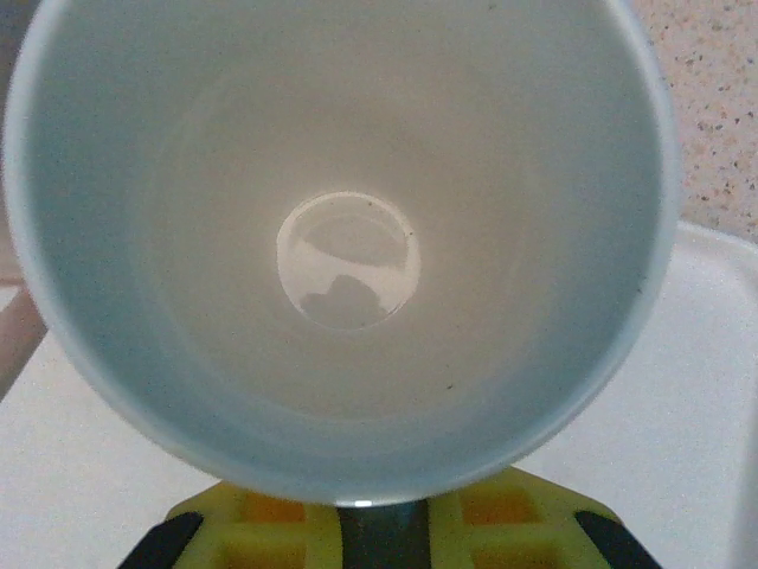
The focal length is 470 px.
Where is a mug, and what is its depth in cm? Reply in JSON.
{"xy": [346, 243], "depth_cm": 14.8}
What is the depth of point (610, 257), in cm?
6.3
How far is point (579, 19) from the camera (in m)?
0.062
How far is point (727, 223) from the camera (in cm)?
16.8
